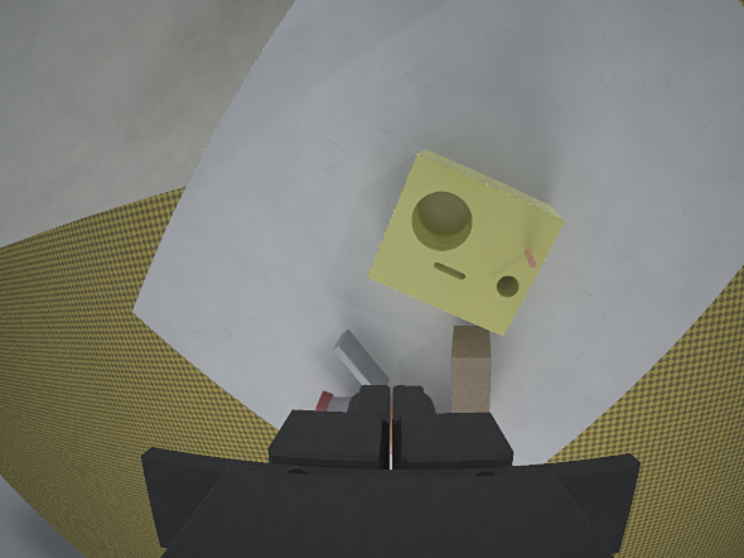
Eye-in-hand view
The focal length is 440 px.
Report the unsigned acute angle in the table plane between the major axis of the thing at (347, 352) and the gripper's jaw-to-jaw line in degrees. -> Approx. 52°.
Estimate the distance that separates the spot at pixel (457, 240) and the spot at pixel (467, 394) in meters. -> Approx. 0.158 m.
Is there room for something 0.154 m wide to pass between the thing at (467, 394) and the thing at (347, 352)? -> No.
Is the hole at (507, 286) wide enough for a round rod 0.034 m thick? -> No.
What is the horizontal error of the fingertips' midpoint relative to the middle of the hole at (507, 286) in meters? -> Approx. 0.081 m.
